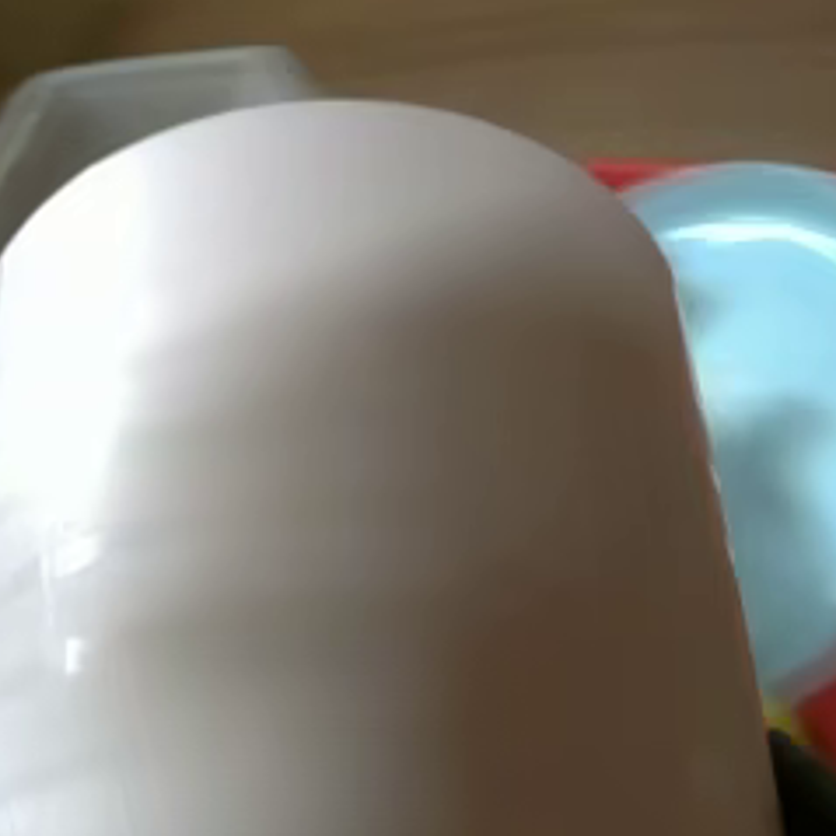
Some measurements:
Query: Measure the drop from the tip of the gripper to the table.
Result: around 23.7cm
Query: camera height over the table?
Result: around 30.5cm
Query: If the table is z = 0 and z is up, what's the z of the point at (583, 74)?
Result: around 0.0cm
